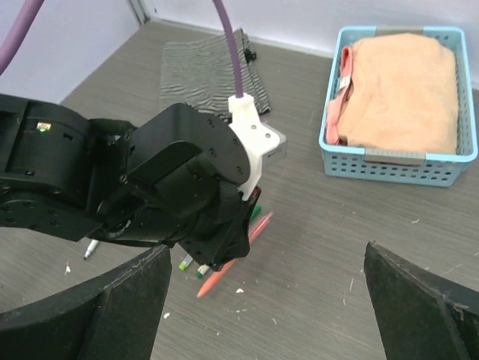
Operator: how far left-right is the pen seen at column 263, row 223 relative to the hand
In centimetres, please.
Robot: left 0.7 centimetres
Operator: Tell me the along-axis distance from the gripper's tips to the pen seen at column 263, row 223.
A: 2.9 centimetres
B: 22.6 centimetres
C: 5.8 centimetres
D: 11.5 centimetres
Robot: B
